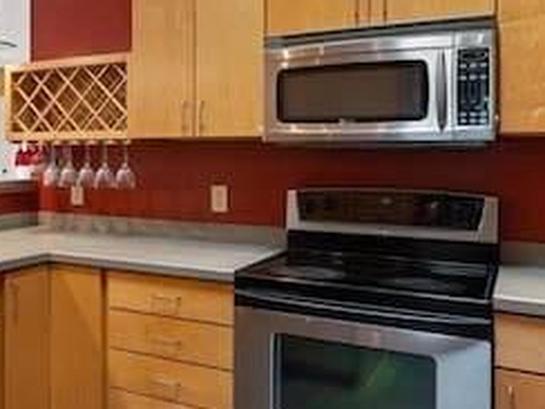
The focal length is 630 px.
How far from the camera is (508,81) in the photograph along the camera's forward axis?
216 centimetres

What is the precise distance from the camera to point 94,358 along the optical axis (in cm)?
239

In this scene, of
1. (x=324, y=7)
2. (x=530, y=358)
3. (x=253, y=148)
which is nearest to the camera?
(x=530, y=358)

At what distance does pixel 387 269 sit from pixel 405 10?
2.87ft

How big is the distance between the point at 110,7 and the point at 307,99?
1218 mm

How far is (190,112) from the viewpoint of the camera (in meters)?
2.54

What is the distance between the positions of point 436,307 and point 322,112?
0.74 m

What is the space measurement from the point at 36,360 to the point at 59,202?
997 mm

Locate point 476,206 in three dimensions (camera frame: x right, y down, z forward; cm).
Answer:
(66, 0, 239)

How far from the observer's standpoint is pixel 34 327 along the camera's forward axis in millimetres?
2367

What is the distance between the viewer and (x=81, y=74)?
279 centimetres

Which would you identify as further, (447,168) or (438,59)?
(447,168)

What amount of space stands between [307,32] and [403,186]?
27.2 inches

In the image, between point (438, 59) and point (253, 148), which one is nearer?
point (438, 59)

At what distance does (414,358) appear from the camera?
202 centimetres

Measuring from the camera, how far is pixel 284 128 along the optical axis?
2.33 metres

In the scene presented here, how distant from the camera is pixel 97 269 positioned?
237cm

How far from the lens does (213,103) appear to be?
251 cm

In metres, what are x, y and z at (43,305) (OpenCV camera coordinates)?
(-0.91, 0.40, 2.42)

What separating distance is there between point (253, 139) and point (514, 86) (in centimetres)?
98

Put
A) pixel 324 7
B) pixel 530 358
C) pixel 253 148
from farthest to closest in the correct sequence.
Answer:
pixel 253 148
pixel 324 7
pixel 530 358

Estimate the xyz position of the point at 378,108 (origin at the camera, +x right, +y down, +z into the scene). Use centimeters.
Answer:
(33, -33, 222)

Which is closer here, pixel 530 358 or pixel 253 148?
pixel 530 358
